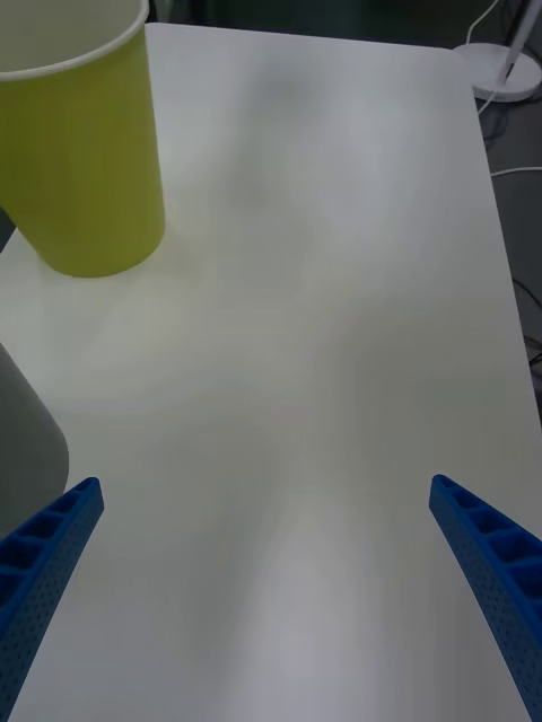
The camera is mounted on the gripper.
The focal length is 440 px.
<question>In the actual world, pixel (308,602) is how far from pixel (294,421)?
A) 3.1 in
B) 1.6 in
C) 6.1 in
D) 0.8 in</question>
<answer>C)</answer>
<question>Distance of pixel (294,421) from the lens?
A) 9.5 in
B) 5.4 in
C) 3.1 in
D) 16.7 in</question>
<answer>D)</answer>
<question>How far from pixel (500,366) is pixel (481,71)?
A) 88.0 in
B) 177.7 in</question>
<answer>A)</answer>
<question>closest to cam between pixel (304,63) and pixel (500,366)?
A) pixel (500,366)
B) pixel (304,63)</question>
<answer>A)</answer>
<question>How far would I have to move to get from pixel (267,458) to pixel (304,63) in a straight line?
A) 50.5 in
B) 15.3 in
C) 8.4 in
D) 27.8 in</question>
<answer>D)</answer>
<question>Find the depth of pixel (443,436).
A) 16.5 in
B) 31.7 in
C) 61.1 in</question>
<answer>A)</answer>
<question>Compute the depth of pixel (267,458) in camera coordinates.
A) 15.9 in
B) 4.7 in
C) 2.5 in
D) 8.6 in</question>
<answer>A)</answer>
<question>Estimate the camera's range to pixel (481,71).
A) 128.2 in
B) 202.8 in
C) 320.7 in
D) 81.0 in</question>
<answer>D)</answer>
